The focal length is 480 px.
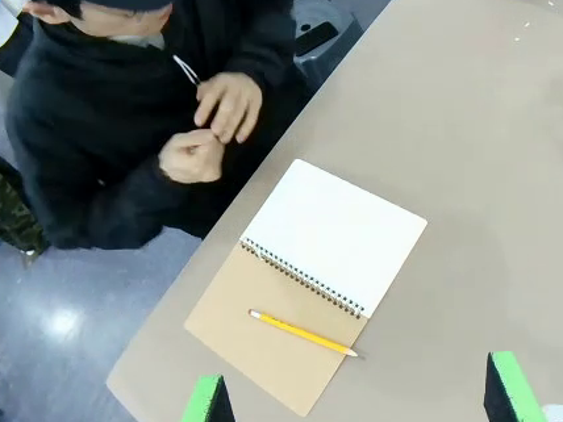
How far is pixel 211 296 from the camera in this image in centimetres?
62.5

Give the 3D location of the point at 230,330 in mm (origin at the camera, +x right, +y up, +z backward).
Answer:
(-66, -153, -596)

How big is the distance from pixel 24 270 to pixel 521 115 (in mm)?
2176

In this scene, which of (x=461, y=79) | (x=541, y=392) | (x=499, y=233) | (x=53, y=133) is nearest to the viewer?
(x=541, y=392)

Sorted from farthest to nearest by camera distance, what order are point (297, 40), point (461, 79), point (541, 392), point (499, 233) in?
point (297, 40)
point (461, 79)
point (499, 233)
point (541, 392)

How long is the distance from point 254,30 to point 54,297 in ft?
5.500

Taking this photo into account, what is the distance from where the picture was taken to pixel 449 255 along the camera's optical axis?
53.7cm

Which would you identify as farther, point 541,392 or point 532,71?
point 532,71

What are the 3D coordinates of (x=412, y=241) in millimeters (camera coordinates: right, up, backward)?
(158, -36, -560)

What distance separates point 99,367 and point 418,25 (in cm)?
163.0

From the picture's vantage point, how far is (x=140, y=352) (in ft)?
2.074

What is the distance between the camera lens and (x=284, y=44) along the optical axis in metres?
0.706

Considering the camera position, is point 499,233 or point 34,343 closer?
point 499,233

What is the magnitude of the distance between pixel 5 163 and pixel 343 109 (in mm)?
1651

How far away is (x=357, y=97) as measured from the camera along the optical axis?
67.3cm

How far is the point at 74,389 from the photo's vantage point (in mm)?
1691

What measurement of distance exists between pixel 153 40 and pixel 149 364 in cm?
43.5

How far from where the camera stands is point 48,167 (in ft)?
1.939

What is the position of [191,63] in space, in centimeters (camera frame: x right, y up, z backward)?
(-12.7, 20.4, -63.3)

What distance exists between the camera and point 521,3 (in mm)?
641

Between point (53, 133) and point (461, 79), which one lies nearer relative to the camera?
point (53, 133)

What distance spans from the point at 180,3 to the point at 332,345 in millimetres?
478

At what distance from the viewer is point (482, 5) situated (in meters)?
0.665
